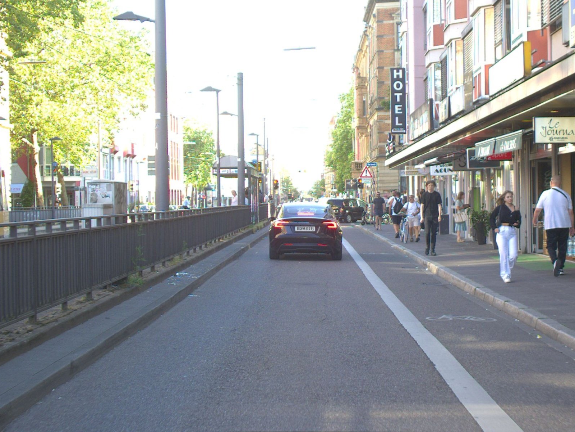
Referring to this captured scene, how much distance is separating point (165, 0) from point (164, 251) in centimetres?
578

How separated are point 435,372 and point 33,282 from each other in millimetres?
3752

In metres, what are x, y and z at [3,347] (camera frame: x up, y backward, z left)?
(-1.06, -10.05, 2.31)

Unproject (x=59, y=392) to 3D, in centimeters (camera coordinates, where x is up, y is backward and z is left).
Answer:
(-129, -911, 168)

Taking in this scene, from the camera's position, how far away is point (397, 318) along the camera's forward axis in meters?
17.1

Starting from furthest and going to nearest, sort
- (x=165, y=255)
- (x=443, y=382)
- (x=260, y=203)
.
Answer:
(x=260, y=203) > (x=165, y=255) > (x=443, y=382)

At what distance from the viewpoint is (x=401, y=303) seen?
19878 millimetres

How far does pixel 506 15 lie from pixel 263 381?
77.6ft

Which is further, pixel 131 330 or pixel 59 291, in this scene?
pixel 131 330

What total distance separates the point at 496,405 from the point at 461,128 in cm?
2958

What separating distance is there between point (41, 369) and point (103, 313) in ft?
12.8

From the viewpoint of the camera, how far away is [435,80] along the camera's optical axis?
173 feet

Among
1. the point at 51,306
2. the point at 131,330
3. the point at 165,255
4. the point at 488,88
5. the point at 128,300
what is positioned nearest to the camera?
the point at 51,306

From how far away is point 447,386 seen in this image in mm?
10467

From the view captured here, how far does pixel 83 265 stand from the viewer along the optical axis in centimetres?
1336

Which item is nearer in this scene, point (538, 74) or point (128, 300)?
point (128, 300)

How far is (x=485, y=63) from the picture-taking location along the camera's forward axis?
35.1 m

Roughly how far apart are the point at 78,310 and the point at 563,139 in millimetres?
12440

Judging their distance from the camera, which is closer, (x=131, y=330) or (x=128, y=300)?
(x=131, y=330)

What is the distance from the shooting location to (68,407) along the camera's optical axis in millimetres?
9160

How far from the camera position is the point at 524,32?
28431 millimetres

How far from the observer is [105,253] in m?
14.6

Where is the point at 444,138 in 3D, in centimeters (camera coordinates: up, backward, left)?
(291, -4633, -590)
